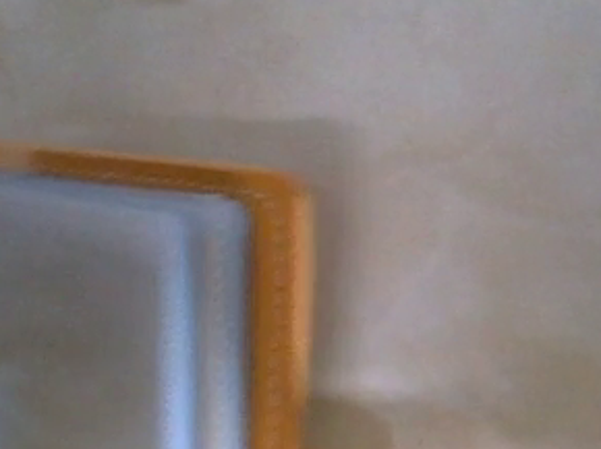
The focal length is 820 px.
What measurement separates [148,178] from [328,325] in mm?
37

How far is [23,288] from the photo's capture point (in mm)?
142

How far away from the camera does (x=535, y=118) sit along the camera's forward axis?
4.17 inches

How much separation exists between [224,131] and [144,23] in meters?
0.022

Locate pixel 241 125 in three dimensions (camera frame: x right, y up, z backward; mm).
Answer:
(-9, 15, -127)

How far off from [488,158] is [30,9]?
0.084m

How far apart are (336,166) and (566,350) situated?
0.137 ft

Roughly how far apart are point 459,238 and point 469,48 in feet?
0.084

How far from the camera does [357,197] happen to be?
11.9 centimetres

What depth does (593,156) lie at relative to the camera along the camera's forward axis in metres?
0.103

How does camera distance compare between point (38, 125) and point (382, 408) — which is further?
point (38, 125)

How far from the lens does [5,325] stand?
0.145 metres

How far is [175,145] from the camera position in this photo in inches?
5.26

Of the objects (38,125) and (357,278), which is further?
(38,125)

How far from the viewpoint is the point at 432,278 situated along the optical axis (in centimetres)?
11.5

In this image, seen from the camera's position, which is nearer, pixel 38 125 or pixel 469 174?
pixel 469 174

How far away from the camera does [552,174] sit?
0.347ft

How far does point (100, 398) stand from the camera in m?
0.136

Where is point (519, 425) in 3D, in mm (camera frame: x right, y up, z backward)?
(31, -28, -111)

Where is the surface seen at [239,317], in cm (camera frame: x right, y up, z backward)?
(-0.9, -1.4, -12.3)

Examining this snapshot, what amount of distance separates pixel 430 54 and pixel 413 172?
0.016 metres
